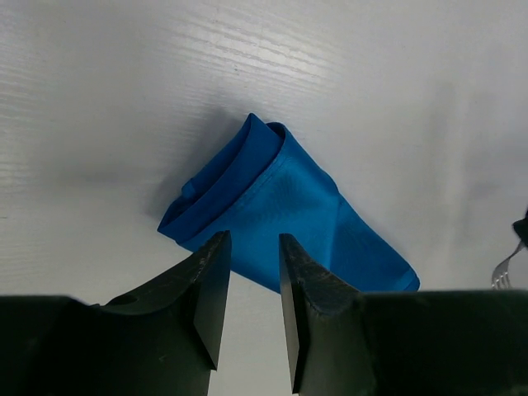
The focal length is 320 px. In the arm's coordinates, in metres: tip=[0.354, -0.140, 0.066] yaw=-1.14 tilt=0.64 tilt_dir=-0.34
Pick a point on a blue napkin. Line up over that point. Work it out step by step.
Blue napkin: pixel (262, 189)
Going straight down, the gripper lands at: (231, 213)
Error right in the picture ≈ 0.018 m
Error up in the picture ≈ 0.010 m
Picture right, in the arm's axes = (cos(yaw), sin(yaw)) = (cos(-1.14), sin(-1.14)) = (0.418, -0.909)
Picture up, in the arm's axes = (-sin(yaw), cos(yaw)) = (0.909, 0.418)
Move = error right × picture right + error up × picture up = 0.018 × (0.418, -0.909) + 0.010 × (0.909, 0.418) = (0.017, -0.012) m
Target = tip + move = (0.354, -0.140) + (0.017, -0.012) = (0.371, -0.152) m
Length of the move = √(0.017² + (-0.012)²) = 0.021 m
Lined up to begin with (within 0.02 m)? 0.021 ≥ 0.02, so no
